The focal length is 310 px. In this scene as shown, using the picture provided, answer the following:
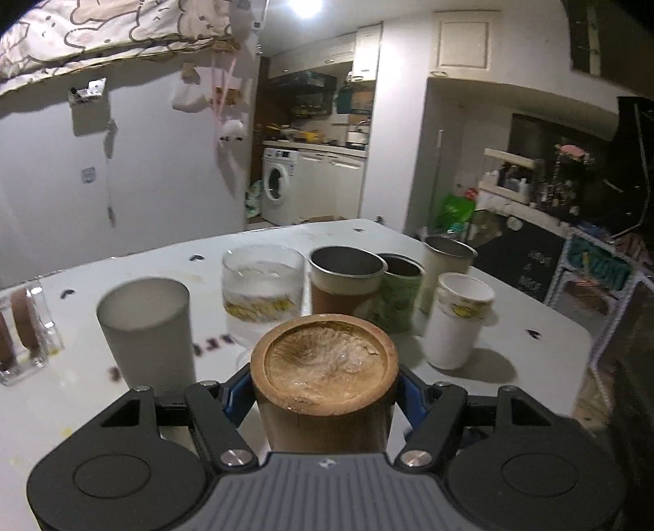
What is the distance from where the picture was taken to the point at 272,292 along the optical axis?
236 millimetres

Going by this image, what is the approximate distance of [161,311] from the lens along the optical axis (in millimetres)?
215

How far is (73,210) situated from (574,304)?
229.0 centimetres

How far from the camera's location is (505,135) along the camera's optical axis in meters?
1.582

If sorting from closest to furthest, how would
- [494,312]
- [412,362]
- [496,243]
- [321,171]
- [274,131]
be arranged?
1. [412,362]
2. [494,312]
3. [496,243]
4. [321,171]
5. [274,131]

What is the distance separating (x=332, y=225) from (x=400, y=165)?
1292mm

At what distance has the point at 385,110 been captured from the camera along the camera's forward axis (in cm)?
175.5

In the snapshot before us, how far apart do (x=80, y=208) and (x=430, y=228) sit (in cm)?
196.6

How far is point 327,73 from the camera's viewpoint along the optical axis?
7.827ft

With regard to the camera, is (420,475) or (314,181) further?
(314,181)

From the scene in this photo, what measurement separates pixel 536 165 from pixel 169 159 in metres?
1.762

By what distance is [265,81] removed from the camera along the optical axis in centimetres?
280.7

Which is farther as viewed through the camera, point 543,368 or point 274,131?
point 274,131

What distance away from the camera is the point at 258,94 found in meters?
2.849

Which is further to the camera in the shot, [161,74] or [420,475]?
[161,74]

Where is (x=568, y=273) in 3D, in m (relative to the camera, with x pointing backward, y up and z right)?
(-1.186, 0.119, 1.239)

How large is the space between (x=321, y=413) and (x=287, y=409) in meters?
0.012

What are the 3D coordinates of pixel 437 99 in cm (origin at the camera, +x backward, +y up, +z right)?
(-154.6, 126.3, 71.7)

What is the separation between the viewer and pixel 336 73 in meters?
2.324

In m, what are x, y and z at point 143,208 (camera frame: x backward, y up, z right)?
(-0.995, 0.345, -0.709)

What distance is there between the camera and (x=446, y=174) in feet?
6.259

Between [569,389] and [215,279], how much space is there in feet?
1.836

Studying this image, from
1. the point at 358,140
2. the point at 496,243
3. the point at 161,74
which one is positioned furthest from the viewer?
the point at 358,140
